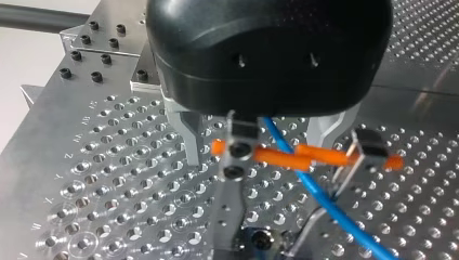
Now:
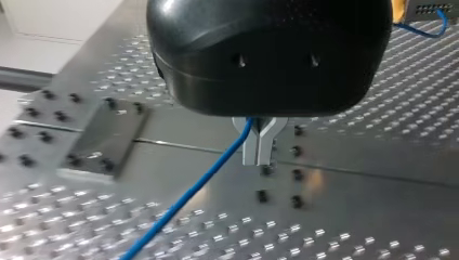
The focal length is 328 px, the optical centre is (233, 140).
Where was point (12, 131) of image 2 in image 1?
[75, 54]
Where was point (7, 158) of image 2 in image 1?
[77, 77]
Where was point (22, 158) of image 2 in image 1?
[93, 75]
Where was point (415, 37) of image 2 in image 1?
out of view
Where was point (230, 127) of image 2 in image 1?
hidden
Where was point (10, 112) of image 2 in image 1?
out of view
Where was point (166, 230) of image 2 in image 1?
hidden
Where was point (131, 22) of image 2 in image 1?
out of view
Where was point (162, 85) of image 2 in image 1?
hidden
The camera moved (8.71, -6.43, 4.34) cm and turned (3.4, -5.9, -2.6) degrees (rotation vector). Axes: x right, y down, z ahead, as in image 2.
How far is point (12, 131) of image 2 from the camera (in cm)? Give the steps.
Match in image 1: (75, 54)
Lens distortion: small
Corrected for the turn = (75, 54) rotated by (-3.4, 5.9, 2.6) degrees = (120, 72)
Shift in x = 120 − 12 = 108 px
Pixels from centre = 120 − 233 = -113 px
Depth = (focal length × move right − pixels from centre × move ahead) ÷ shift = (328 × 8.71 − (-113) × 4.34) ÷ 108 = (2856.88 − (-490.42)) ÷ 108 = 3347.3 ÷ 108 = 31.0 cm
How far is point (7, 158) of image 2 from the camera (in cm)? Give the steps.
Match in image 1: (77, 77)
Lens distortion: small
Corrected for the turn = (77, 77) rotated by (-3.4, 5.9, 2.6) degrees = (120, 93)
Shift in x = 120 − 7 = 113 px
Pixels from centre = 120 − 233 = -113 px
Depth = (focal length × move right − pixels from centre × move ahead) ÷ shift = (328 × 8.71 − (-113) × 4.34) ÷ 113 = (2856.88 − (-490.42)) ÷ 113 = 3347.3 ÷ 113 = 29.6 cm
